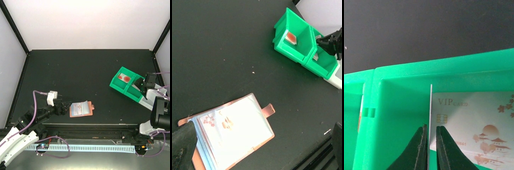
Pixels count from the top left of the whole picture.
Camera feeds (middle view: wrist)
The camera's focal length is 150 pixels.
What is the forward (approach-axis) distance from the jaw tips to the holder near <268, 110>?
19.4 cm.
